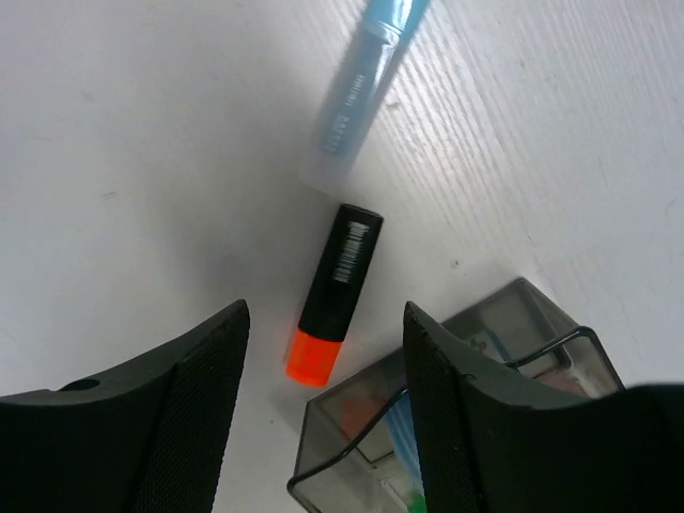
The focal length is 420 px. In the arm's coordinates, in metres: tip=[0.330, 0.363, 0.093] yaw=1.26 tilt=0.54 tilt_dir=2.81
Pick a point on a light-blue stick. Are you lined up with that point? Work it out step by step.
Light-blue stick: pixel (364, 86)
Where the gripper would land: (328, 249)
Offset right in the picture ~ 0.015 m
Offset up in the picture ~ 0.077 m
Picture right, in the arm's axes = (cos(yaw), sin(yaw)) = (cos(1.26), sin(1.26)) = (0.306, 0.952)
Picture up, in the arm's axes = (-sin(yaw), cos(yaw)) = (-0.952, 0.306)
Move = offset right * picture right + offset up * picture up = 0.015 * (0.306, 0.952) + 0.077 * (-0.952, 0.306) = (-0.069, 0.038) m
Target = tip + move = (0.330, 0.363) + (-0.069, 0.038) = (0.261, 0.401) m
Length of the move = sqrt((-0.069)**2 + 0.038**2) = 0.079 m
Lined up (within 0.02 m)? 0.079 >= 0.02, so no
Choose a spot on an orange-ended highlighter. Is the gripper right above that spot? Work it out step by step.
Orange-ended highlighter: pixel (333, 294)
Where the gripper would land: (328, 249)
Offset right in the picture ~ 0.003 m
Offset up in the picture ~ -0.024 m
Picture right, in the arm's axes = (cos(yaw), sin(yaw)) = (cos(1.26), sin(1.26)) = (0.306, 0.952)
Picture up, in the arm's axes = (-sin(yaw), cos(yaw)) = (-0.952, 0.306)
Move = offset right * picture right + offset up * picture up = 0.003 * (0.306, 0.952) + (-0.024) * (-0.952, 0.306) = (0.024, -0.004) m
Target = tip + move = (0.330, 0.363) + (0.024, -0.004) = (0.354, 0.359) m
Length of the move = sqrt(0.024**2 + (-0.004)**2) = 0.024 m
Lined up (within 0.02 m)? 0.024 >= 0.02, so no
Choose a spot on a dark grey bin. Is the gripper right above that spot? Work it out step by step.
Dark grey bin: pixel (353, 444)
Where the gripper would land: (328, 249)
Offset right in the picture ~ 0.012 m
Offset up in the picture ~ -0.084 m
Picture right, in the arm's axes = (cos(yaw), sin(yaw)) = (cos(1.26), sin(1.26)) = (0.306, 0.952)
Picture up, in the arm's axes = (-sin(yaw), cos(yaw)) = (-0.952, 0.306)
Move = offset right * picture right + offset up * picture up = 0.012 * (0.306, 0.952) + (-0.084) * (-0.952, 0.306) = (0.084, -0.014) m
Target = tip + move = (0.330, 0.363) + (0.084, -0.014) = (0.414, 0.349) m
Length of the move = sqrt(0.084**2 + (-0.014)**2) = 0.085 m
Lined up (within 0.02 m)? 0.085 >= 0.02, so no
